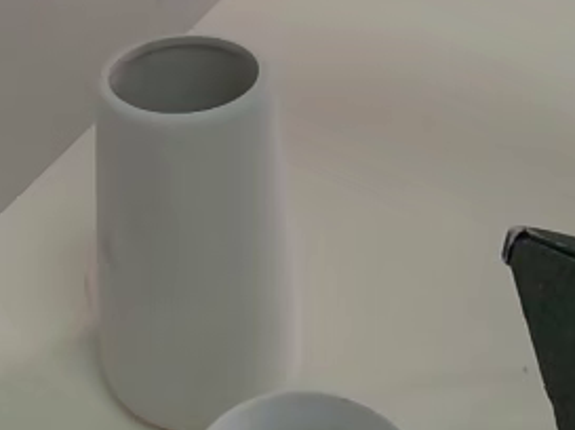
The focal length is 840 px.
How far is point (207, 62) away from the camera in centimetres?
27.0

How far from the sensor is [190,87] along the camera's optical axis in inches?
10.73

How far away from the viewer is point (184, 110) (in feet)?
0.900

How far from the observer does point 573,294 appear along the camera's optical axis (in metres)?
0.094

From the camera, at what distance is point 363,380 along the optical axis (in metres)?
0.333

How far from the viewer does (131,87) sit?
0.852 feet

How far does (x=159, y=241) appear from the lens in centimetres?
25.8

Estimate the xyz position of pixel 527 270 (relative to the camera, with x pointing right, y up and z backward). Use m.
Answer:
(0.028, -0.007, -0.104)

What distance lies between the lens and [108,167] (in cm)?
25.1

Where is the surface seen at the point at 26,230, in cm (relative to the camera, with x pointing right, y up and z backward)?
(-12.8, -0.8, -39.4)

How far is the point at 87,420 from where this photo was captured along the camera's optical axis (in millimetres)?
312

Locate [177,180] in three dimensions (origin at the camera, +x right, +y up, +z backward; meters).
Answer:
(-0.033, 0.010, -0.246)
